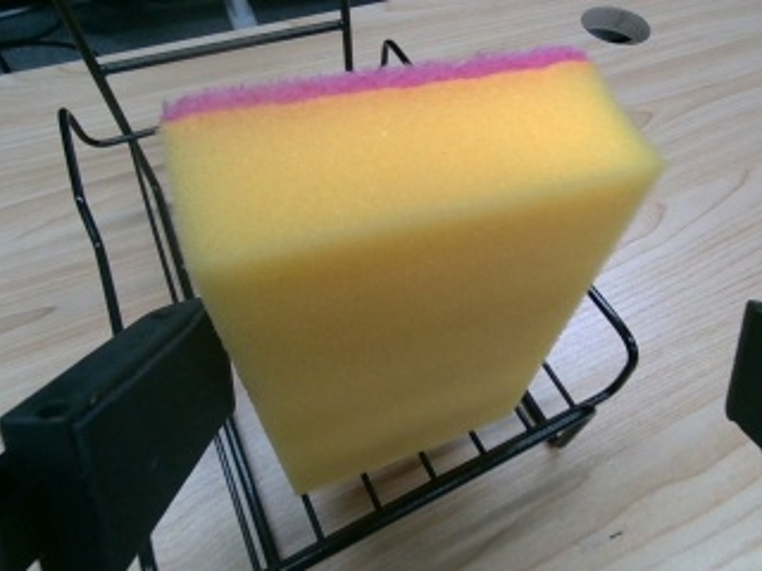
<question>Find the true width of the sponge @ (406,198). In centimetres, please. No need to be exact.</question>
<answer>7 centimetres</answer>
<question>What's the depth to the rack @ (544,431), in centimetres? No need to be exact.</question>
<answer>15 centimetres</answer>
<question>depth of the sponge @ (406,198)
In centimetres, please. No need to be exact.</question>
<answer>7 centimetres</answer>
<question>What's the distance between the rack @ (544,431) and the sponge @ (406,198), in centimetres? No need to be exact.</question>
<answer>10 centimetres</answer>
